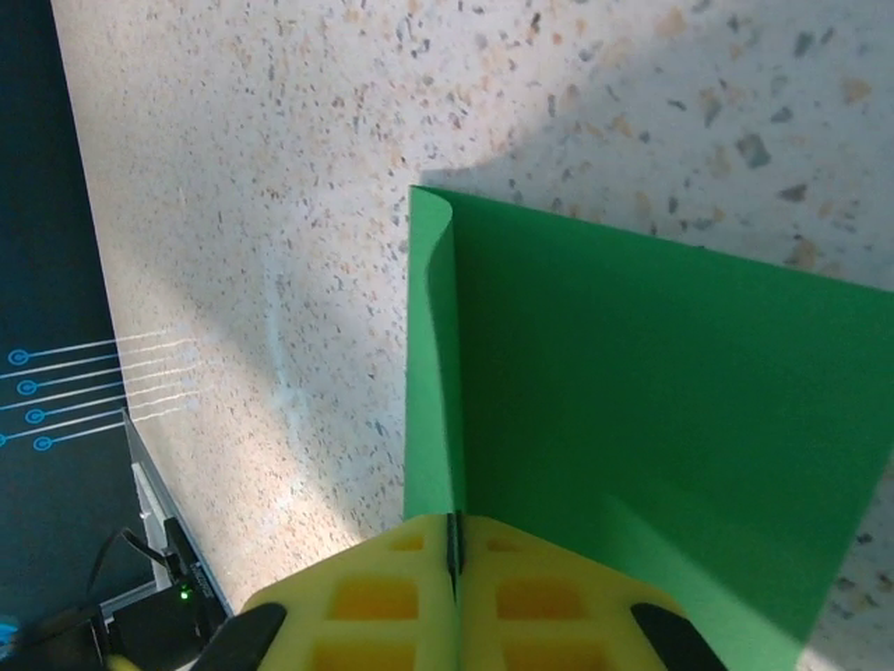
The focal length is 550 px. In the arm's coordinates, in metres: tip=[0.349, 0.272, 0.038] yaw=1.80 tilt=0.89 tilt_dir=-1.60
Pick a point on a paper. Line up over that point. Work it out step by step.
Paper: pixel (643, 421)
Spot straight below the gripper: (561, 489)
Error right in the picture ≈ 0.017 m
Error up in the picture ≈ 0.021 m
Picture right, in the arm's axes = (cos(yaw), sin(yaw)) = (cos(1.80), sin(1.80)) = (-0.227, 0.974)
Picture up, in the arm's axes = (-sin(yaw), cos(yaw)) = (-0.974, -0.227)
Move = error right · picture right + error up · picture up = 0.017 · (-0.227, 0.974) + 0.021 · (-0.974, -0.227) = (-0.024, 0.012) m
Target = tip + move = (0.349, 0.272) + (-0.024, 0.012) = (0.325, 0.284) m
Distance to move = √((-0.024)² + 0.012²) = 0.027 m
Lined up before the move (within 0.02 m)? 0.027 ≥ 0.02, so no
